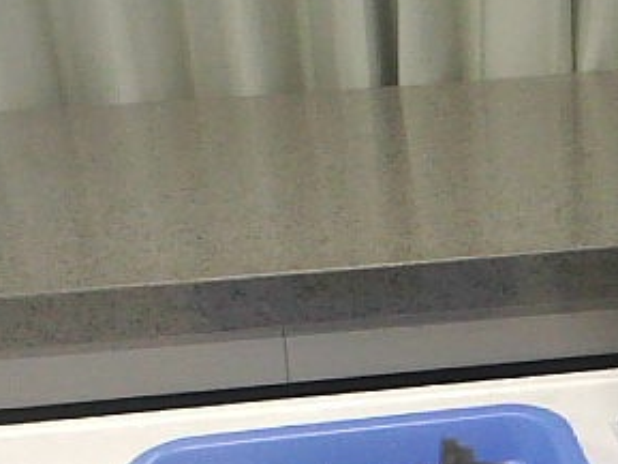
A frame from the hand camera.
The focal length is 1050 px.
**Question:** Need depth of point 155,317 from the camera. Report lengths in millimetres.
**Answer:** Point 155,317 sits about 739 millimetres away.

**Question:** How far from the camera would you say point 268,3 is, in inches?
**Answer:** Estimated at 48.7 inches.

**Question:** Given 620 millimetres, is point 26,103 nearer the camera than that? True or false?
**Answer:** false

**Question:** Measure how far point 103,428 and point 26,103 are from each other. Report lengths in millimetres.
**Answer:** My estimate is 655 millimetres.

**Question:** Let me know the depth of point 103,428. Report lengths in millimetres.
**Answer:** I'd estimate 737 millimetres.

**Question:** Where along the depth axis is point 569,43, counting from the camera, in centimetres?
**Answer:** About 124.8 centimetres.

